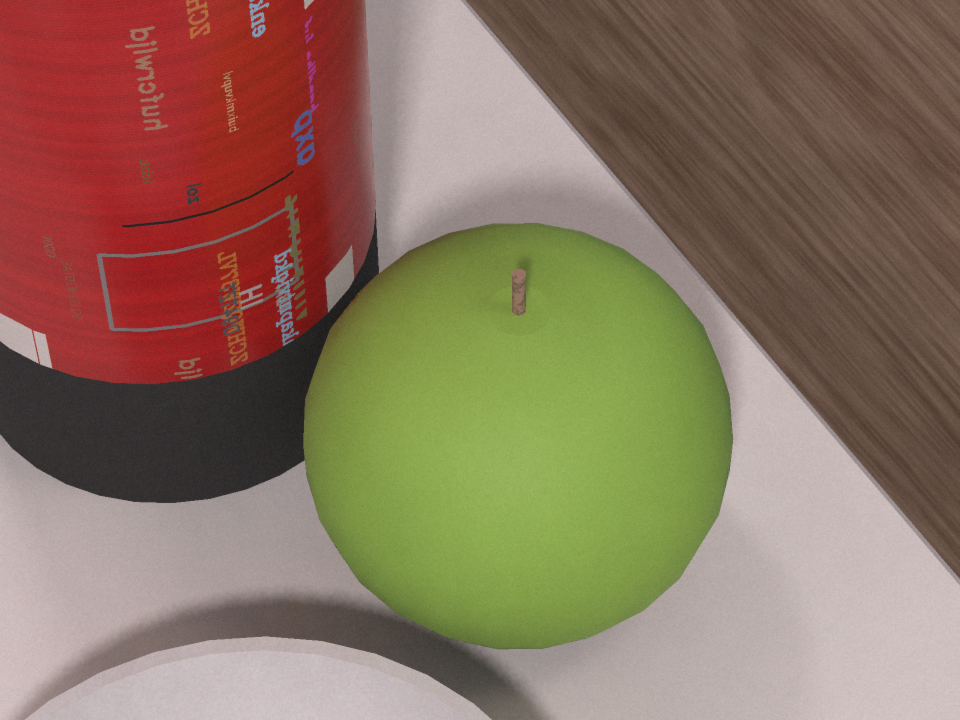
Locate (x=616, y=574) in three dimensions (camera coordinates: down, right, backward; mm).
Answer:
(39, 25, -499)

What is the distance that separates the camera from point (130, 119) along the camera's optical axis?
1.557ft

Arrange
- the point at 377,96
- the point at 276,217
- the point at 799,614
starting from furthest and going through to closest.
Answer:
the point at 377,96
the point at 799,614
the point at 276,217

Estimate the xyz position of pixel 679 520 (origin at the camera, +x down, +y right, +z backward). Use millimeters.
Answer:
(29, 36, -503)

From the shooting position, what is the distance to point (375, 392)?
49.8 centimetres

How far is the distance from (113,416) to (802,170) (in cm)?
137.5

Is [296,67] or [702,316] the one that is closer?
[296,67]

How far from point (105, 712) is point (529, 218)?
0.539ft

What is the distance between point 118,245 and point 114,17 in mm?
58

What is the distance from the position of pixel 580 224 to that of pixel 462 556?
0.136 metres

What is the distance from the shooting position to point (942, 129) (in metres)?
1.901

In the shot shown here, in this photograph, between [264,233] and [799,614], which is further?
[799,614]

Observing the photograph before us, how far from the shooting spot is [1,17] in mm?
458

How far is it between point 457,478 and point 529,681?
65 mm

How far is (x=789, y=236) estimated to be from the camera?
1.841 m

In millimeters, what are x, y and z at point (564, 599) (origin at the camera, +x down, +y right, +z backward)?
(43, 15, -500)

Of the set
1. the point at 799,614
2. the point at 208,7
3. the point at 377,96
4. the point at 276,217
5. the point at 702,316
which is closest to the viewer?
the point at 208,7

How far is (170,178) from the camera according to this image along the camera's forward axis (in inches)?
19.21

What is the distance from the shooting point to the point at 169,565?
554 millimetres

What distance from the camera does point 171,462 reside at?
0.553 m

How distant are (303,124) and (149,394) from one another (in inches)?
2.75

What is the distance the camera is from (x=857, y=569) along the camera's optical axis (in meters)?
0.553

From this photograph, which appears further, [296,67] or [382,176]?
[382,176]
